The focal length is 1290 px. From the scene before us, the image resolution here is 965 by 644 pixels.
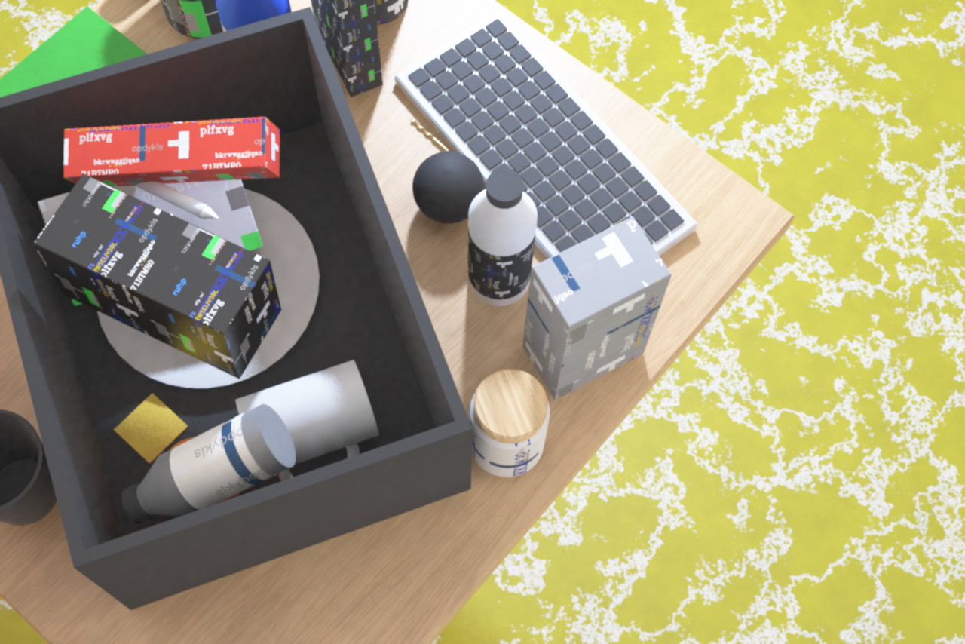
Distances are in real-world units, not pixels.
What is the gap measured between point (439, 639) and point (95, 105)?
102.0 centimetres

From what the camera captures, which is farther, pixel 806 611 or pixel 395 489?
pixel 806 611

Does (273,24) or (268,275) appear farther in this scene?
(273,24)

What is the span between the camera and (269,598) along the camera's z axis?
1077mm

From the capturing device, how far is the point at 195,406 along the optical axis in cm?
113.7

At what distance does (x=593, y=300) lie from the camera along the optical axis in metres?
0.998

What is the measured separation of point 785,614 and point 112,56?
3.982ft

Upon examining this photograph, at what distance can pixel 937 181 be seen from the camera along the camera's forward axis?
214.6cm

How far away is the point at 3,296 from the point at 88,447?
199 millimetres

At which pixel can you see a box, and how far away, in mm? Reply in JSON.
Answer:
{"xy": [160, 275], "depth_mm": 983}

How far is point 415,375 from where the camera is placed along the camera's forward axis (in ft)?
3.777

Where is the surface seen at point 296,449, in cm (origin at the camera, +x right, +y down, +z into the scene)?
(-15.1, 10.3, 105.3)

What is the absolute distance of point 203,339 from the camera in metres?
1.002

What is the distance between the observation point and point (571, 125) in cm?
123.6

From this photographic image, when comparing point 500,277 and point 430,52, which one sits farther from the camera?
point 430,52

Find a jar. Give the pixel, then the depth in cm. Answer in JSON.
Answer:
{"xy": [509, 422], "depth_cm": 102.7}

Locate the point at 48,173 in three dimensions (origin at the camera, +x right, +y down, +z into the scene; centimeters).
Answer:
(-39.0, -13.3, 116.4)

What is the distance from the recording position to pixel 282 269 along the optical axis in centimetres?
118.0

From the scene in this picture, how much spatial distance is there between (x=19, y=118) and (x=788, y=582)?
1.284 metres
